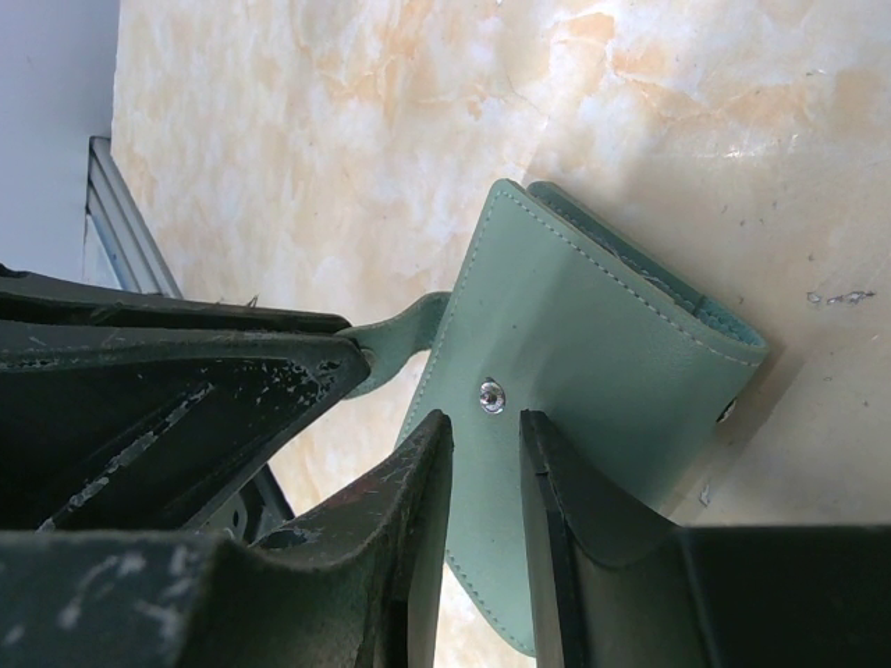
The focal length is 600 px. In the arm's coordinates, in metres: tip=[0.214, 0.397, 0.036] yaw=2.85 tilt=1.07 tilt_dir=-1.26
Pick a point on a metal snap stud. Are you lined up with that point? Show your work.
Metal snap stud: pixel (489, 390)
Going straight down, the gripper lands at: (511, 416)
Error right in the picture ≈ -0.007 m
Error up in the picture ≈ 0.006 m
Picture right, in the arm's axes = (cos(yaw), sin(yaw)) = (cos(2.85), sin(2.85)) = (-0.958, 0.287)
Picture up, in the arm's axes = (-sin(yaw), cos(yaw)) = (-0.287, -0.958)
Move = error right · picture right + error up · picture up = -0.007 · (-0.958, 0.287) + 0.006 · (-0.287, -0.958) = (0.005, -0.008) m
Goal = tip + move = (0.214, 0.397) + (0.005, -0.008) = (0.219, 0.389) m
Length of the move = √(0.005² + (-0.008)²) = 0.009 m
Lined up (within 0.02 m)? 0.009 < 0.02, so yes
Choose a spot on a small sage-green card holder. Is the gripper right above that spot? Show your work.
Small sage-green card holder: pixel (609, 348)
Going straight down, the gripper lands at: (511, 416)
Error right in the picture ≈ 0.031 m
Error up in the picture ≈ 0.020 m
Picture right, in the arm's axes = (cos(yaw), sin(yaw)) = (cos(2.85), sin(2.85)) = (-0.958, 0.287)
Picture up, in the arm's axes = (-sin(yaw), cos(yaw)) = (-0.287, -0.958)
Move = error right · picture right + error up · picture up = 0.031 · (-0.958, 0.287) + 0.020 · (-0.287, -0.958) = (-0.035, -0.010) m
Goal = tip + move = (0.214, 0.397) + (-0.035, -0.010) = (0.179, 0.387) m
Length of the move = √((-0.035)² + (-0.010)²) = 0.036 m
Lined up (within 0.02 m)? 0.036 ≥ 0.02, so no
